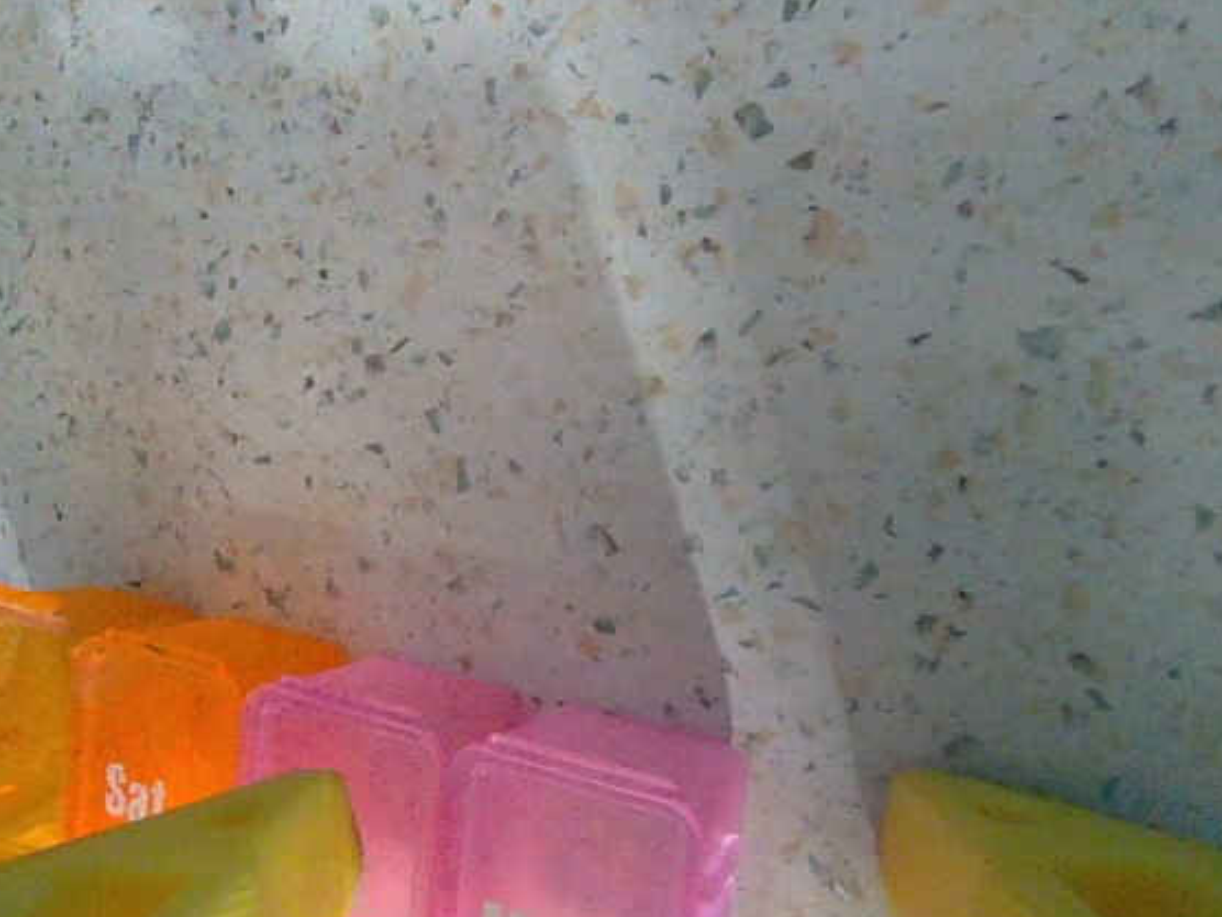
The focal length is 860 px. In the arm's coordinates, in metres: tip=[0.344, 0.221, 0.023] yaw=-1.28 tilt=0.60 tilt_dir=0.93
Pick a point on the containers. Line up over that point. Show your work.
Containers: at (532, 838)
Where the gripper would land: (613, 814)
Gap right in the picture ≈ -0.007 m
Gap up in the picture ≈ -0.002 m
Picture right, in the arm's axes = (cos(yaw), sin(yaw)) = (cos(-1.28), sin(-1.28)) = (0.287, -0.958)
Picture up, in the arm's axes = (-sin(yaw), cos(yaw)) = (0.958, 0.287)
Move = gap right × picture right + gap up × picture up = -0.007 × (0.287, -0.958) + (-0.002) × (0.958, 0.287) = (-0.004, 0.006) m
New position = tip + move = (0.344, 0.221) + (-0.004, 0.006) = (0.340, 0.227) m
Length of the move = √((-0.004)² + 0.006²) = 0.007 m
Lined up already (within 0.02 m)? 0.007 < 0.02, so yes
